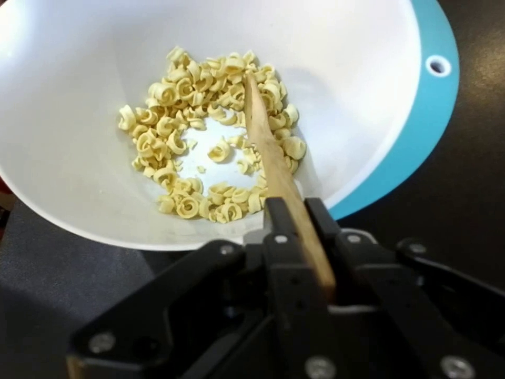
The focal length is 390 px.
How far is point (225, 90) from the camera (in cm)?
40.0
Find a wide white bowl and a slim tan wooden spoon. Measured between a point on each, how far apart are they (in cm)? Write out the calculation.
Wide white bowl: at (70, 62), depth: about 33.2 cm
Slim tan wooden spoon: at (282, 188), depth: about 17.6 cm
Gap in the image plane: about 19.4 cm
Depth gap = 33.2 - 17.6 = 15.6 cm
Distance = sqrt(gap in the image plane^2 + depth gap^2) = sqrt(19.4^2 + 15.6^2) = 24.9 cm
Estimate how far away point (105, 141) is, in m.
0.36
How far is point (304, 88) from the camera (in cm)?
36.1
